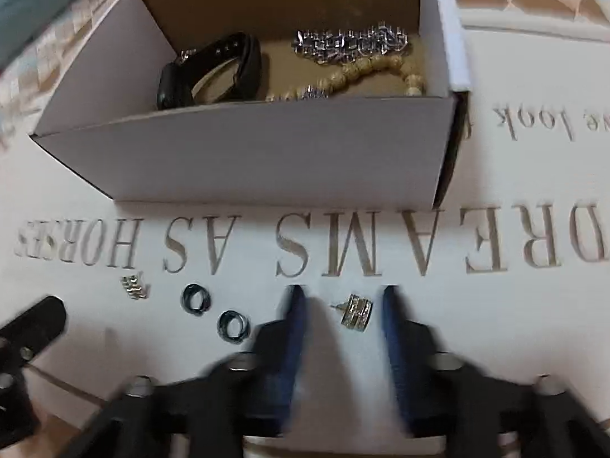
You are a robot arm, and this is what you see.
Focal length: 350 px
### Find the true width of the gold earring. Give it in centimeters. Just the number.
1.5

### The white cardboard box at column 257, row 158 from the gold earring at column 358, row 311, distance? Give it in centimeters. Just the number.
7.0

